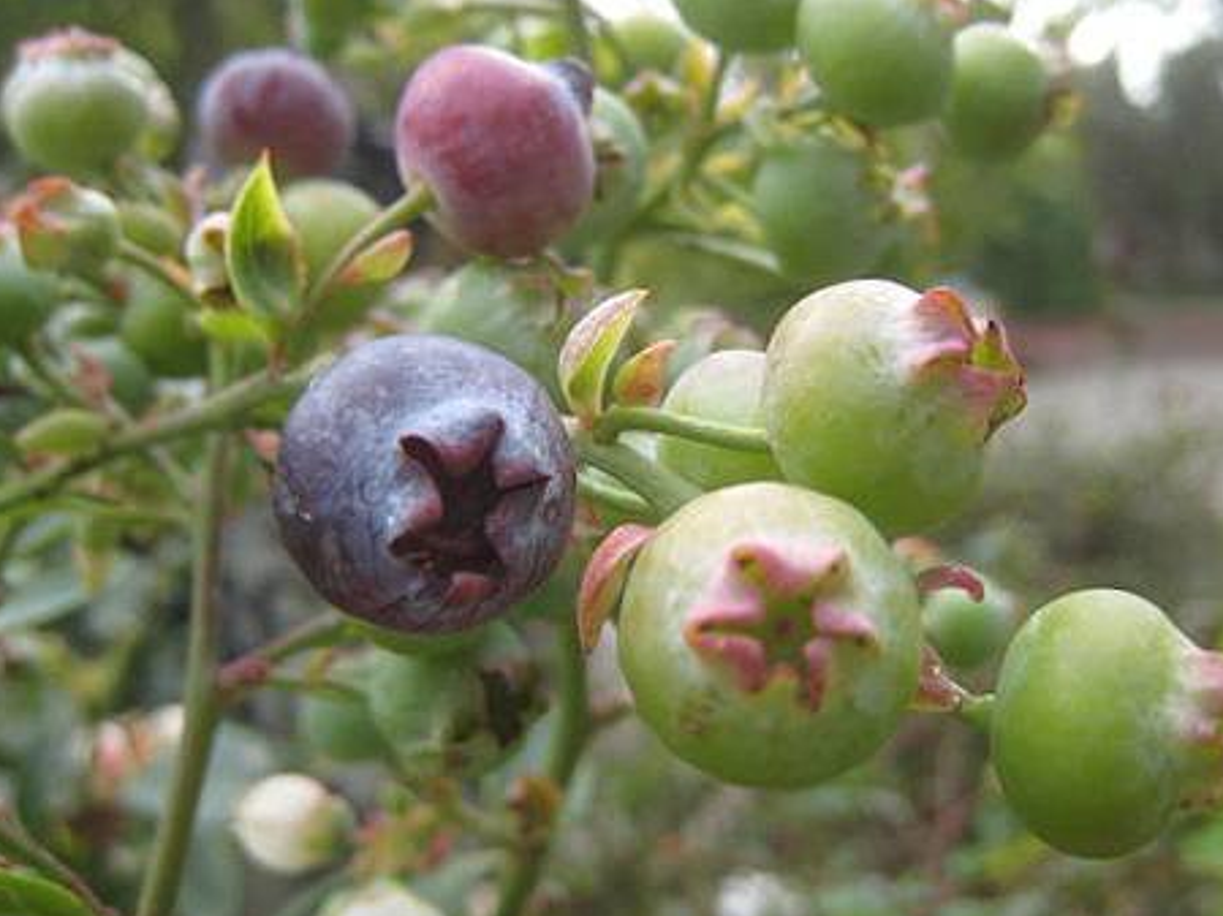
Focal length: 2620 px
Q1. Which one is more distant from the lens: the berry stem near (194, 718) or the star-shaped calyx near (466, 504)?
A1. the berry stem

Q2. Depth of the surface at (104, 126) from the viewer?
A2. 16.3 cm

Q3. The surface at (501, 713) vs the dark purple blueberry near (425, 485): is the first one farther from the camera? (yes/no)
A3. yes

